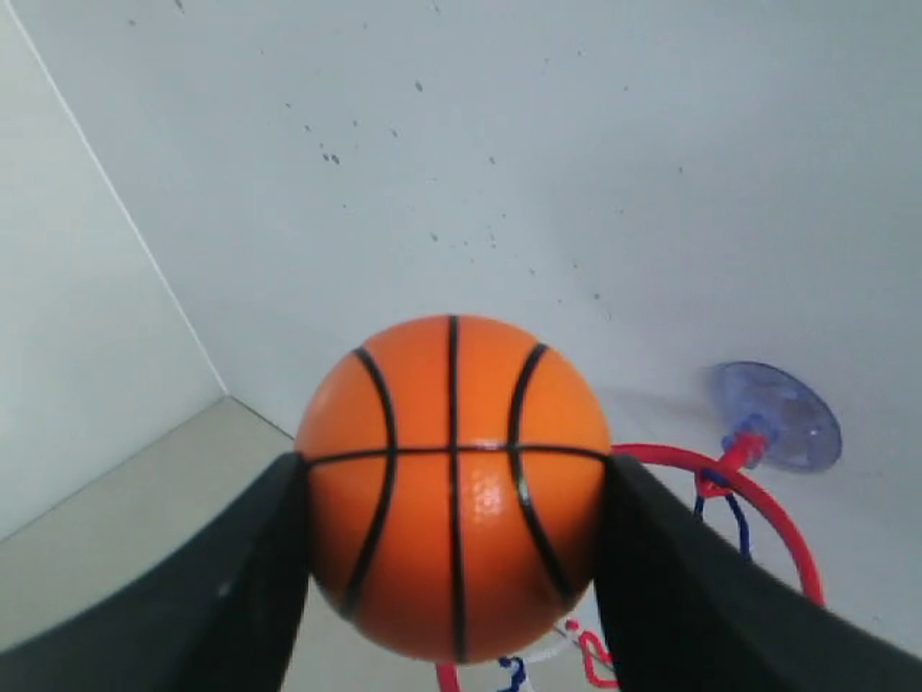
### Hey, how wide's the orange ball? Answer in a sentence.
I'd say 4.5 centimetres.

